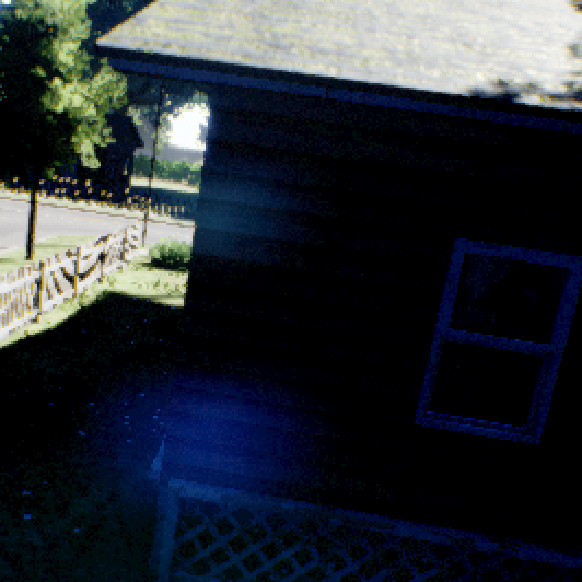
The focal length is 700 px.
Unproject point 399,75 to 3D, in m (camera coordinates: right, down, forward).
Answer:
(0.64, -1.34, 4.53)

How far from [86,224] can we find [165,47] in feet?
90.7

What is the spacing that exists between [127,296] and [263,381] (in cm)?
1257

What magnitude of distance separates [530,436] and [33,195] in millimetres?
16924

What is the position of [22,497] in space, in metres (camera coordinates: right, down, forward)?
(-2.95, 2.27, 7.28)

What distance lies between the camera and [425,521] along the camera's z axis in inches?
245

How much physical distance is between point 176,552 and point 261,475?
1.17 m

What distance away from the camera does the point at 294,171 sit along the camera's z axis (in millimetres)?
5682

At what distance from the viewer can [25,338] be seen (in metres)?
12.9

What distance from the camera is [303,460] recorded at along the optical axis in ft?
20.1

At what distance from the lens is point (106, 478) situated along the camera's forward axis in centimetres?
809

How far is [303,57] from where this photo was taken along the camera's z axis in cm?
462

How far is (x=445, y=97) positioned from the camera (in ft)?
14.2

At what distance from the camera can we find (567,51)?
6.12m

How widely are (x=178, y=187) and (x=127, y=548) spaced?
66.9 m

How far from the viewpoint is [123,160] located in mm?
57394

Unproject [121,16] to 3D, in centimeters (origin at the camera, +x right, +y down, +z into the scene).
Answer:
(-1586, -2504, 6356)
